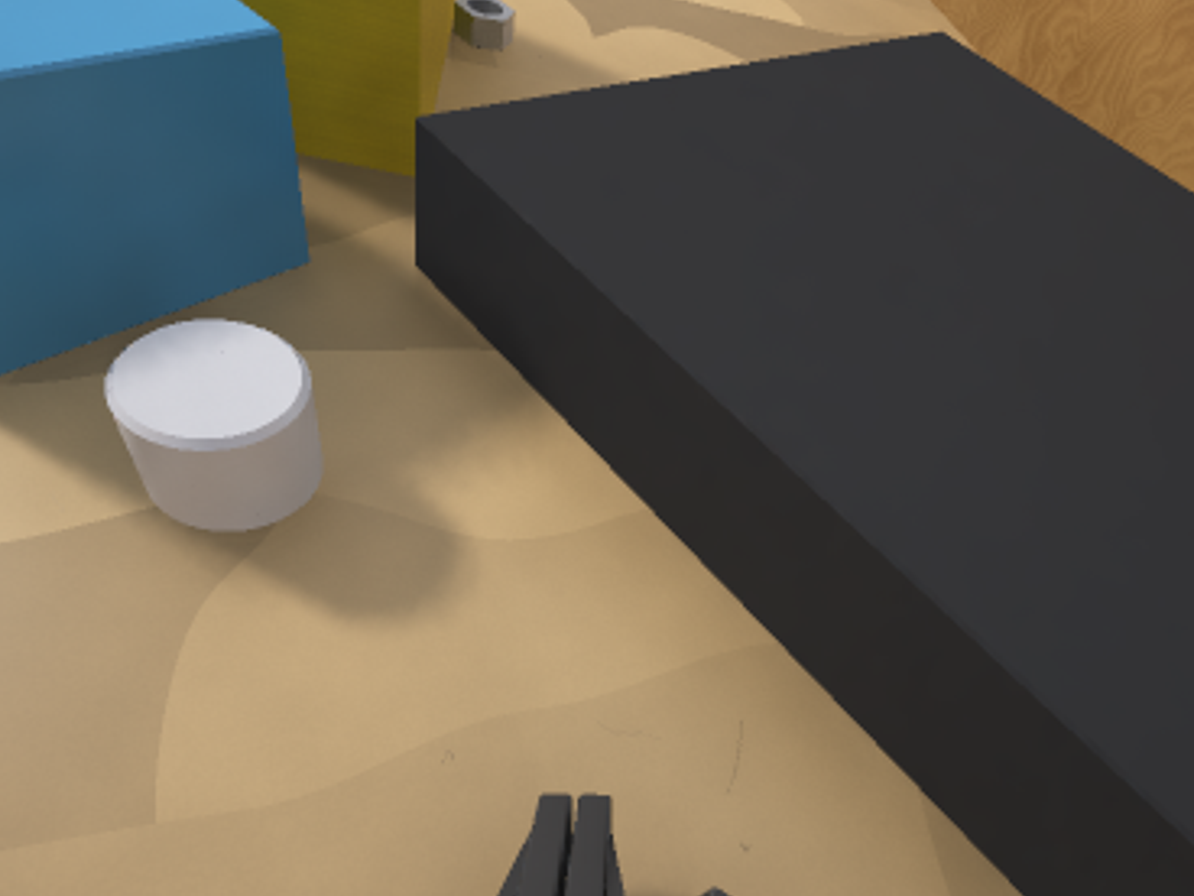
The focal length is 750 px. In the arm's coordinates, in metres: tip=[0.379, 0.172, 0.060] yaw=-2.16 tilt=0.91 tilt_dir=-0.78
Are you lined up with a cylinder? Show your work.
Cylinder: at (219, 423)
Spot straight below the gripper: (565, 854)
Gap right in the picture ≈ -0.067 m
Gap up in the picture ≈ 0.060 m
Picture right, in the arm's axes = (cos(yaw), sin(yaw)) = (cos(-2.16), sin(-2.16)) = (-0.556, -0.831)
Picture up, in the arm's axes = (-sin(yaw), cos(yaw)) = (0.831, -0.556)
Move = gap right · picture right + gap up · picture up = -0.067 · (-0.556, -0.831) + 0.060 · (0.831, -0.556) = (0.087, 0.022) m
Goal = tip + move = (0.379, 0.172) + (0.087, 0.022) = (0.466, 0.194) m
Distance to move = √(0.087² + 0.022²) = 0.090 m
Lined up (within 0.02 m)? 0.090 ≥ 0.02, so no
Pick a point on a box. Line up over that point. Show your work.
Box: at (994, 459)
Spot straight below the gripper: (565, 854)
Gap right in the picture ≈ 0.075 m
Gap up in the picture ≈ 0.071 m
Picture right, in the arm's axes = (cos(yaw), sin(yaw)) = (cos(-2.16), sin(-2.16)) = (-0.556, -0.831)
Picture up, in the arm's axes = (-sin(yaw), cos(yaw)) = (0.831, -0.556)
Move = gap right · picture right + gap up · picture up = 0.075 · (-0.556, -0.831) + 0.071 · (0.831, -0.556) = (0.017, -0.102) m
Goal = tip + move = (0.379, 0.172) + (0.017, -0.102) = (0.396, 0.070) m
Distance to move = √(0.017² + (-0.102)²) = 0.103 m
Lined up before the move (within 0.02 m)? 0.103 ≥ 0.02, so no
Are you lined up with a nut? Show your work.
Nut: at (485, 21)
Spot straight below the gripper: (565, 854)
Gap right in the picture ≈ -0.050 m
Gap up in the picture ≈ 0.283 m
Picture right, in the arm's axes = (cos(yaw), sin(yaw)) = (cos(-2.16), sin(-2.16)) = (-0.556, -0.831)
Picture up, in the arm's axes = (-sin(yaw), cos(yaw)) = (0.831, -0.556)
Move = gap right · picture right + gap up · picture up = -0.050 · (-0.556, -0.831) + 0.283 · (0.831, -0.556) = (0.263, -0.116) m
Goal = tip + move = (0.379, 0.172) + (0.263, -0.116) = (0.642, 0.056) m
Distance to move = √(0.263² + (-0.116)²) = 0.287 m
Lined up (within 0.02 m)? 0.287 ≥ 0.02, so no
